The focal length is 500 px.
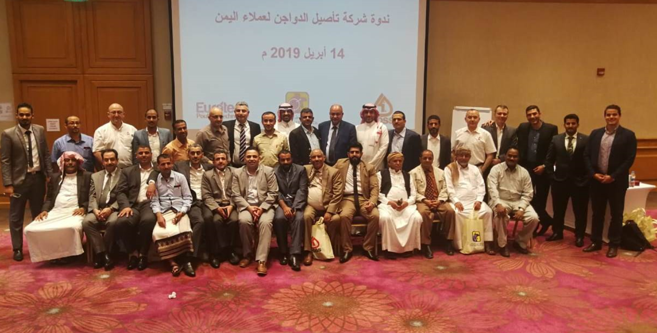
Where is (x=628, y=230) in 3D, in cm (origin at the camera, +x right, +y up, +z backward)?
(300, -64, -498)

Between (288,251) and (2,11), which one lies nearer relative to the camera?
(288,251)

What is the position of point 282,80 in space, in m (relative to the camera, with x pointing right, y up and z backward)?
(-0.60, 1.12, -6.52)

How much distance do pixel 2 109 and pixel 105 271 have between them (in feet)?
11.5

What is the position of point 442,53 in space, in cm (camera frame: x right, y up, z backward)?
(160, 158, -695)

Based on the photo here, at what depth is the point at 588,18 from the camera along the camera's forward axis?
7.11 metres

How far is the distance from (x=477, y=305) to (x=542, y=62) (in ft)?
15.4

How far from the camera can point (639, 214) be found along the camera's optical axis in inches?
199

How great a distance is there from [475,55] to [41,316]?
19.7ft

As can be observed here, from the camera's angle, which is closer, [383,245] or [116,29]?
[383,245]

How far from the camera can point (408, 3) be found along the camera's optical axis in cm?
654

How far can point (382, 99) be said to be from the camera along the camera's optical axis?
666 centimetres

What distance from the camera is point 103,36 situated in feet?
21.0

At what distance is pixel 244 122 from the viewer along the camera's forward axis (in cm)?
520

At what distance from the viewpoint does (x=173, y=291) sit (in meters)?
3.94

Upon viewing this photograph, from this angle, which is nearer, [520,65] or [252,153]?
[252,153]

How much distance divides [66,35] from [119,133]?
2190 millimetres

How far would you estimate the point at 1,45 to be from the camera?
6332 millimetres

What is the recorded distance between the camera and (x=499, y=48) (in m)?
7.04

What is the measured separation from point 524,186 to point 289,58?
330 cm

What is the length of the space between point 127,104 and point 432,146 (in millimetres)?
3989
